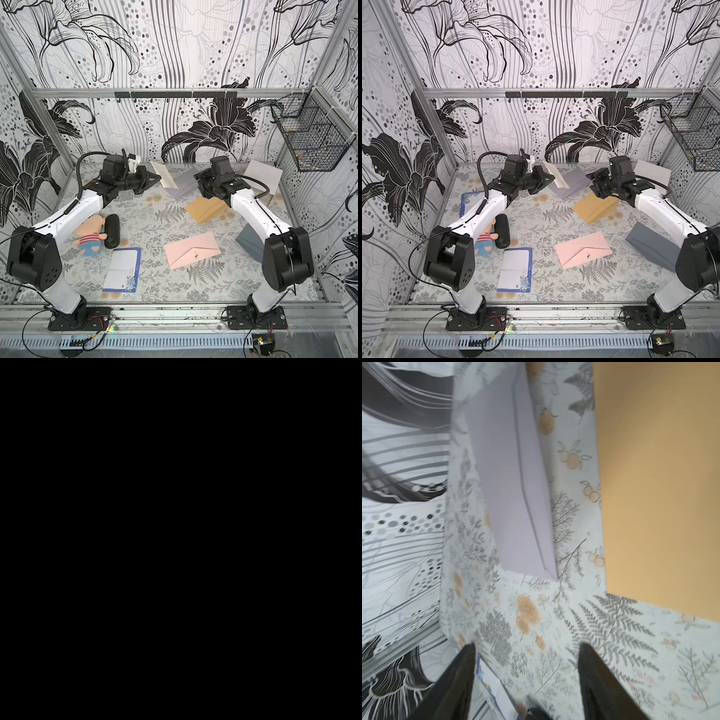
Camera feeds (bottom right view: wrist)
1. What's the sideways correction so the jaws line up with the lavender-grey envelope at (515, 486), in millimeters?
16 millimeters to the left
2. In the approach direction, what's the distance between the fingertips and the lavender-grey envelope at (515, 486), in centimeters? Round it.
19 centimeters
